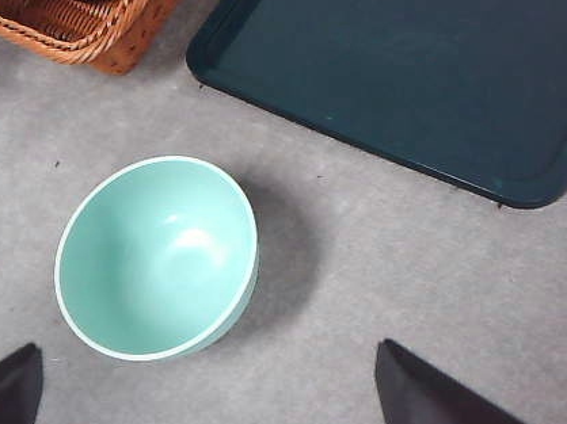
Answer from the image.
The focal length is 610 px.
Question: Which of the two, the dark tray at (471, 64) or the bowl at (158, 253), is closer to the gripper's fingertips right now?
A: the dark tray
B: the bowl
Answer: B

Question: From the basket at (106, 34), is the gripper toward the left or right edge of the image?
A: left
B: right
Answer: B

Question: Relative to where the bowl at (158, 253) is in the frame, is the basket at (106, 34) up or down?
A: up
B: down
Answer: A

